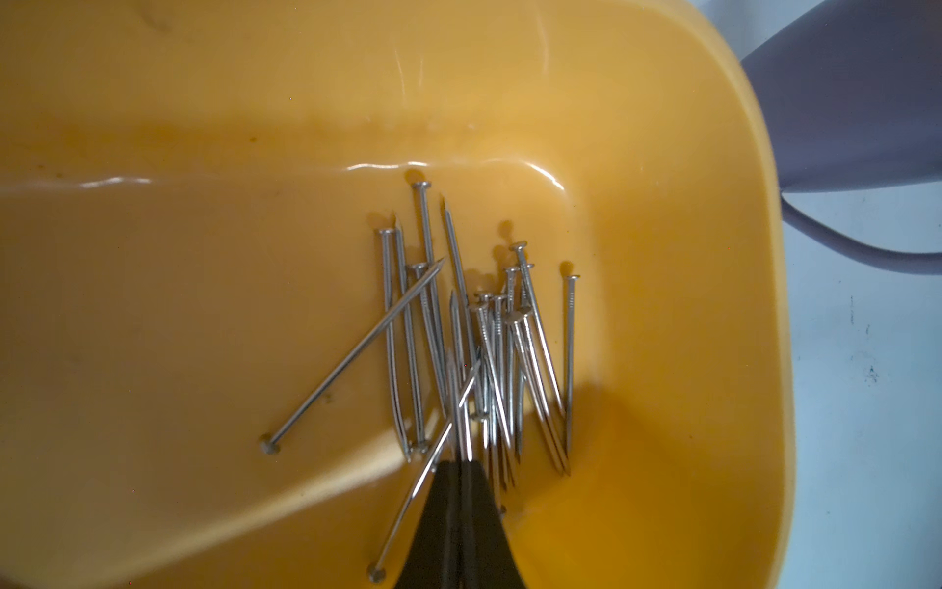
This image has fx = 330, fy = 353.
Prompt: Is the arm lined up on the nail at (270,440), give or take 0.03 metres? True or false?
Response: False.

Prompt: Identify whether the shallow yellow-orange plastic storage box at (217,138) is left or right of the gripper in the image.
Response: Easy: left.

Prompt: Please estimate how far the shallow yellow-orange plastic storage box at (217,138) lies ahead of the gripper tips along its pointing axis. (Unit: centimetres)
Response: Looks like 2.8 centimetres.

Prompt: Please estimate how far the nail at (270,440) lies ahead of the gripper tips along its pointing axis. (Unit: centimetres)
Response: Around 0.6 centimetres forward.

